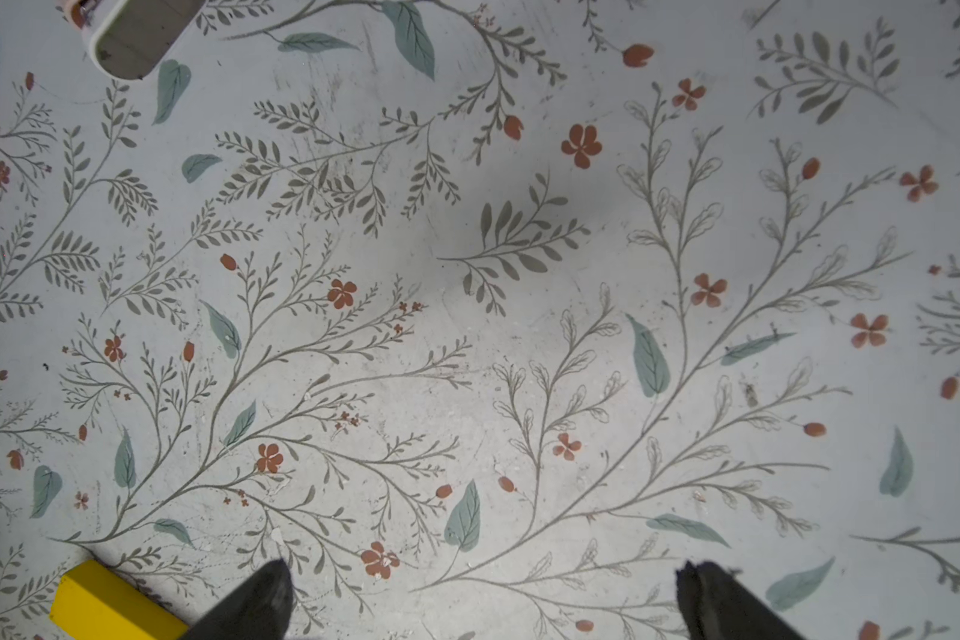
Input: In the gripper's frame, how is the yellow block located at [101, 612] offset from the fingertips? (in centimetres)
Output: 21.0 cm to the left, 12.2 cm down and 7.0 cm forward
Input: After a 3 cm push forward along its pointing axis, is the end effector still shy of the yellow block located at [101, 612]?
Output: yes
